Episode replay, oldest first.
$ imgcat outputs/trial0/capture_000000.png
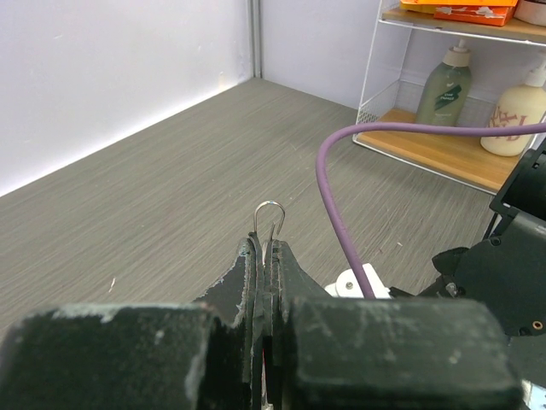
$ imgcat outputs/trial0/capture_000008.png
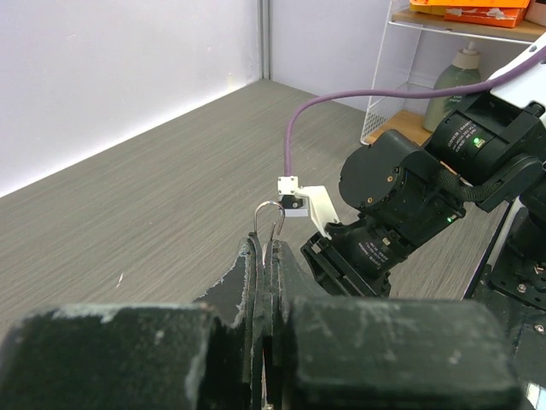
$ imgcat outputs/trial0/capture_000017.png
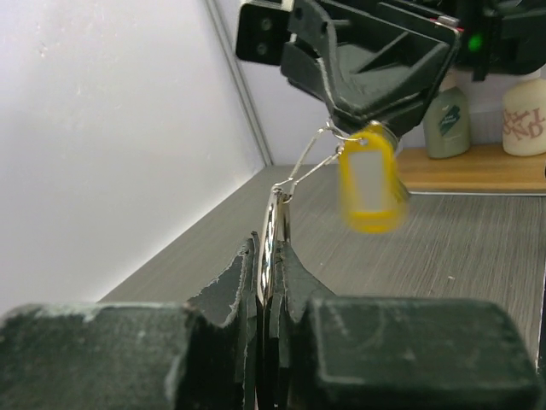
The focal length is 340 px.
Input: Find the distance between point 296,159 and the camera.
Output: Somewhere near 100.7cm.
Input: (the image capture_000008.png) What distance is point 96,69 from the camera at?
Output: It's roughly 65.6cm from the lens.
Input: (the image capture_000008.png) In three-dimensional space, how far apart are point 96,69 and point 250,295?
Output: About 72.8cm apart.
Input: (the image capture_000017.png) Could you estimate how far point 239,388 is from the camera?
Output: Approximately 6.3cm.
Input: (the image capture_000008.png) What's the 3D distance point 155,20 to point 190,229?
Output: It's about 47.9cm.
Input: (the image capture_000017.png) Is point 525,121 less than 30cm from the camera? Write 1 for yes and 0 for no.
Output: 0
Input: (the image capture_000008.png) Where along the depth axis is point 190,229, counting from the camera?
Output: About 53.4cm from the camera.
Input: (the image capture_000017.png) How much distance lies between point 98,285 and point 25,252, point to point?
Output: That's roughly 15.4cm.
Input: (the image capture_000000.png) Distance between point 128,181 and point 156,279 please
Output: They're about 24.7cm apart.
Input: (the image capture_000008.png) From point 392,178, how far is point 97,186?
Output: That's roughly 56.5cm.
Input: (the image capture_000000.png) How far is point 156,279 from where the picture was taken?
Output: 46.4cm, roughly.
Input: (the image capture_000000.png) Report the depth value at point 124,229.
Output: Close to 53.5cm.
